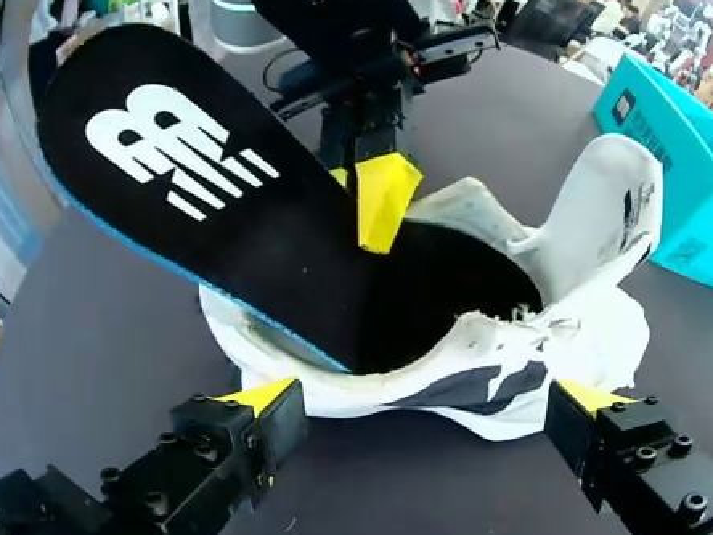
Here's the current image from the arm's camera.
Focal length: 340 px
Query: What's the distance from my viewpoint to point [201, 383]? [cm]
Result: roughly 20.0 cm
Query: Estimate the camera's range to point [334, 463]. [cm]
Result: roughly 17.8 cm
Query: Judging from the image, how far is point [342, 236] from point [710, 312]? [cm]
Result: roughly 44.5 cm
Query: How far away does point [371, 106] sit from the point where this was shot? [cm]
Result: roughly 14.8 cm
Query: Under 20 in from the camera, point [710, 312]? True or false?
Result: true
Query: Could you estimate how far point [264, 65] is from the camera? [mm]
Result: roughly 435 mm
